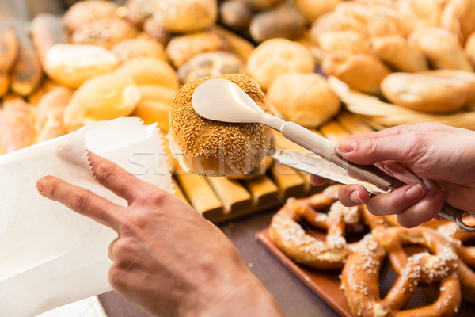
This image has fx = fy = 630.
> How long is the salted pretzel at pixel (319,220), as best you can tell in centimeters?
12.6 cm
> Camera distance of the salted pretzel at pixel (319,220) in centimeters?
73.7 cm
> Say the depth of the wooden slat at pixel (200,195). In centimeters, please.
77.8 cm
